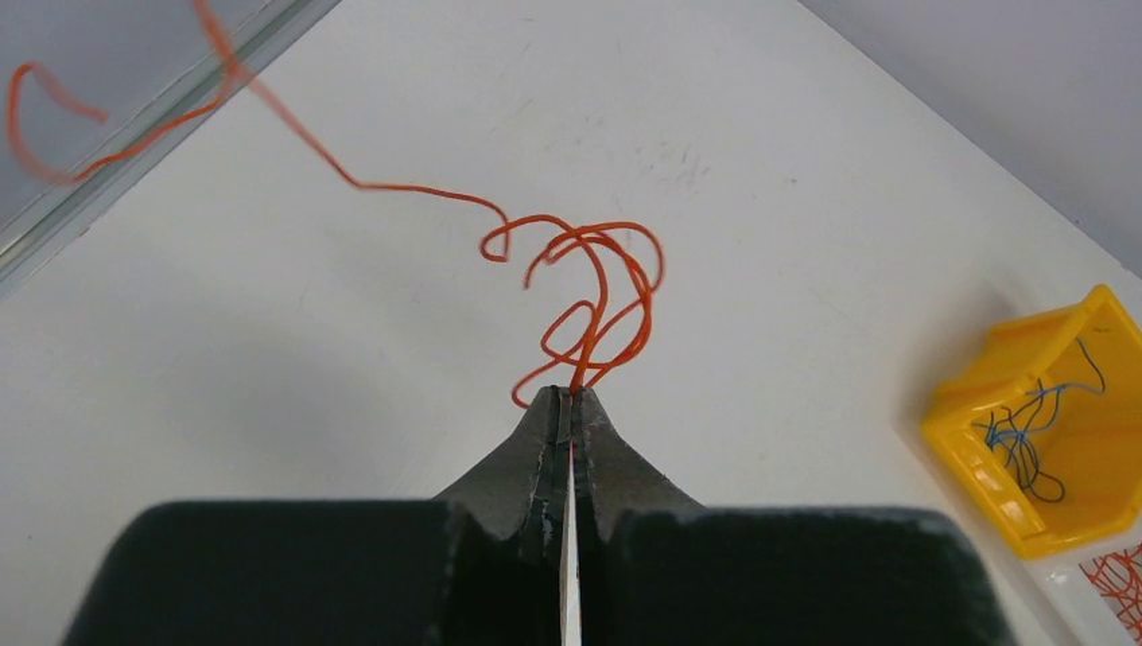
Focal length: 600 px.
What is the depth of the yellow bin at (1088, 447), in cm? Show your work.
True size ≈ 17.5 cm
Opposite edges: (1008, 322), (1093, 540)
Size in pixels = √((1093 − 1008)² + (540 − 322)²) = 234 px
Distance = focal length × true size ÷ size in pixels = 600 × 17.5 ÷ 234 = 44.9 cm
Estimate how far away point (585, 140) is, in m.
0.453
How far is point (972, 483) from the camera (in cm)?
42.7
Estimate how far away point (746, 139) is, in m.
0.494
